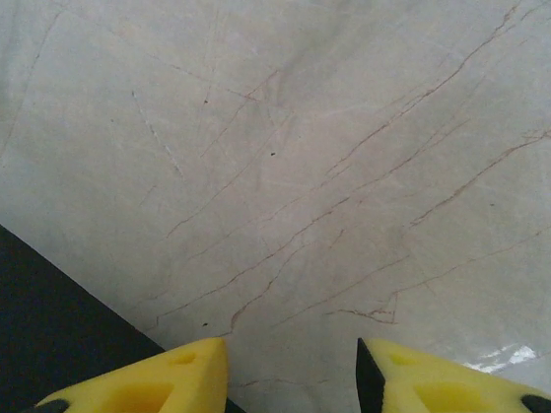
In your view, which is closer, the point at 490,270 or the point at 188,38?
the point at 490,270

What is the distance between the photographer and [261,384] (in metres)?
0.140

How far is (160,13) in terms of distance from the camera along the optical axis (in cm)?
12.7

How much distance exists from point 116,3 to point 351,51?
0.277 feet

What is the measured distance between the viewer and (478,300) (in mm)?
104

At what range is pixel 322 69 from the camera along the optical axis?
10.9 cm

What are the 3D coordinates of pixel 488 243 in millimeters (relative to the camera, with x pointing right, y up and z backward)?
(56, -10, -100)

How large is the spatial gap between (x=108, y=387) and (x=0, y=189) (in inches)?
6.00

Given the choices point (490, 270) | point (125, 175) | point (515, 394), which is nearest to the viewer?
point (515, 394)

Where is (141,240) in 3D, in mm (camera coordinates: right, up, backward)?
(-51, -13, -150)

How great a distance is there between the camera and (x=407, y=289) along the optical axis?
0.111m

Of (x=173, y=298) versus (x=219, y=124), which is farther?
(x=173, y=298)

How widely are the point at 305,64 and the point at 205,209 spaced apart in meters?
0.058

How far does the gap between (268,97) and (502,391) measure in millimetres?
93

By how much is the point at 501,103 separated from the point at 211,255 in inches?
3.91

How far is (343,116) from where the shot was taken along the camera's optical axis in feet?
0.360

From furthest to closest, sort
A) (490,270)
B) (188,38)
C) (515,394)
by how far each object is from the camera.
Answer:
(188,38) > (490,270) > (515,394)

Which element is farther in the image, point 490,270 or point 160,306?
point 160,306

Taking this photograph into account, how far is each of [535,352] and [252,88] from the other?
0.109 meters

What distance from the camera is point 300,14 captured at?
0.109 m

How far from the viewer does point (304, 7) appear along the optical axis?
10.8 cm

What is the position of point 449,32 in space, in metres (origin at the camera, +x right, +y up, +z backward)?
(0.043, 0.043, -0.095)

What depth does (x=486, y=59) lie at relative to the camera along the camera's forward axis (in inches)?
3.65
